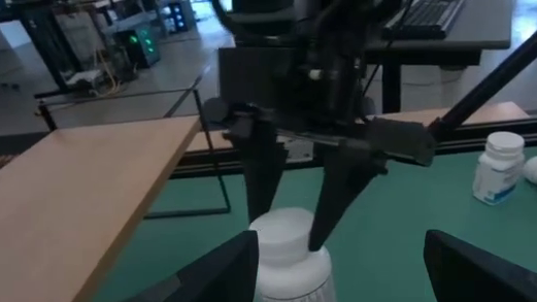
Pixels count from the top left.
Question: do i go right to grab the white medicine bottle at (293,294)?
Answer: No.

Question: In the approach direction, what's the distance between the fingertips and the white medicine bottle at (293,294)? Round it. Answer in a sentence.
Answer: Looking down the gripper's axis, the fingertips are behind the white medicine bottle at (293,294) by 10 centimeters.

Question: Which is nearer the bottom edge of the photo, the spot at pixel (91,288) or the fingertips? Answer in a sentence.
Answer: The spot at pixel (91,288) is nearer the bottom of the photo than the fingertips.

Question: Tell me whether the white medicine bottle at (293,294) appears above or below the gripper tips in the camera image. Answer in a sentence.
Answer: The white medicine bottle at (293,294) appears below the gripper tips in the camera image.

